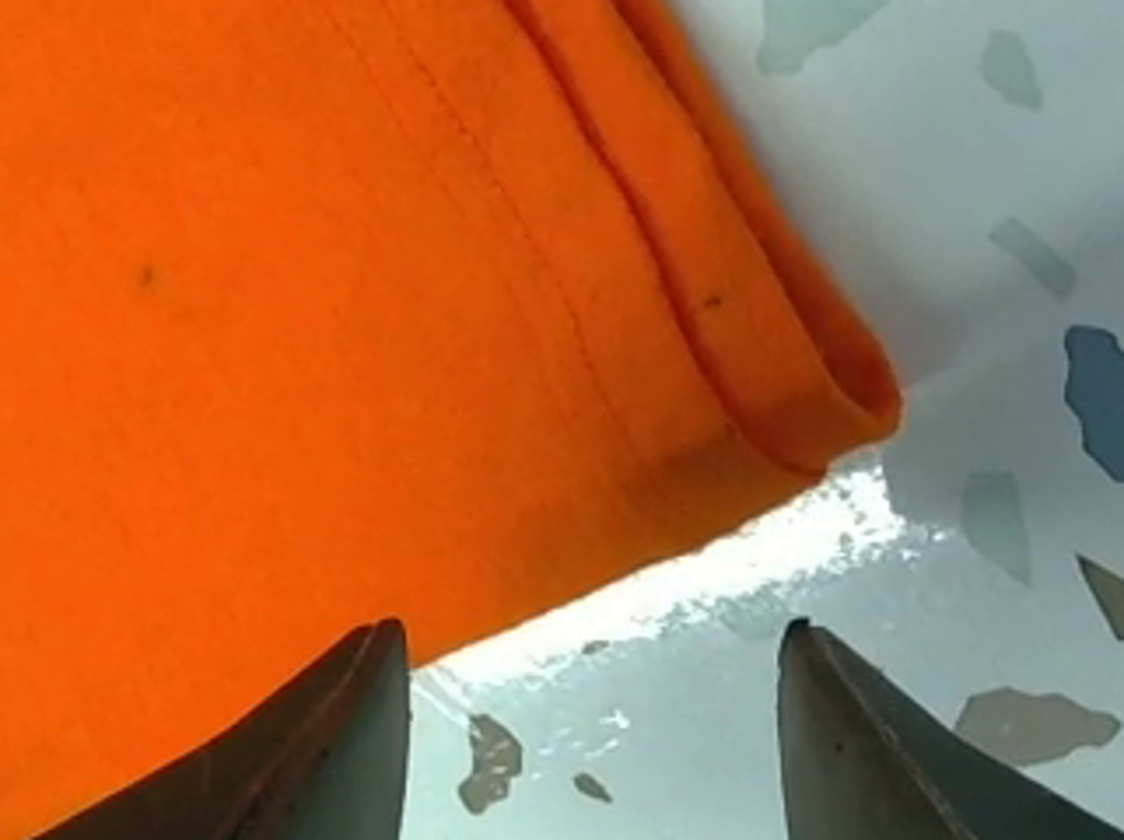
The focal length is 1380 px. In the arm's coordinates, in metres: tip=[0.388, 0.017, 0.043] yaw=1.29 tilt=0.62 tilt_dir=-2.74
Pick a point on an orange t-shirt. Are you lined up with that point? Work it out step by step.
Orange t-shirt: at (110, 208)
Where the gripper would land, going straight down: (687, 552)
Offset right in the image ≈ -0.086 m
Offset up in the image ≈ 0.036 m
Image right, in the arm's axes = (cos(yaw), sin(yaw)) = (cos(1.29), sin(1.29)) = (0.277, 0.961)
Image up, in the arm's axes = (-sin(yaw), cos(yaw)) = (-0.961, 0.277)
Move = offset right × image right + offset up × image up = -0.086 × (0.277, 0.961) + 0.036 × (-0.961, 0.277) = (-0.058, -0.073) m
Target = tip + move = (0.388, 0.017) + (-0.058, -0.073) = (0.330, -0.056) m
Distance to move = √((-0.058)² + (-0.073)²) = 0.093 m
Lined up (within 0.02 m)? 0.093 ≥ 0.02, so no
